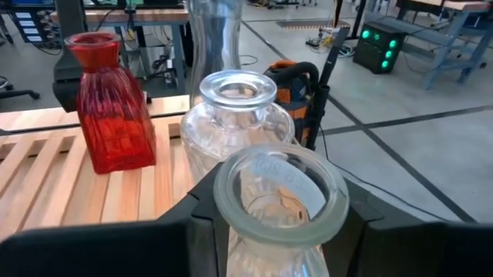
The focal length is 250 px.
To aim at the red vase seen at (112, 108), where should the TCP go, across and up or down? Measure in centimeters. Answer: left 11.6 / up 0.8
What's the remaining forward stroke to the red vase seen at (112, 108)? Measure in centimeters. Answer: 9.6
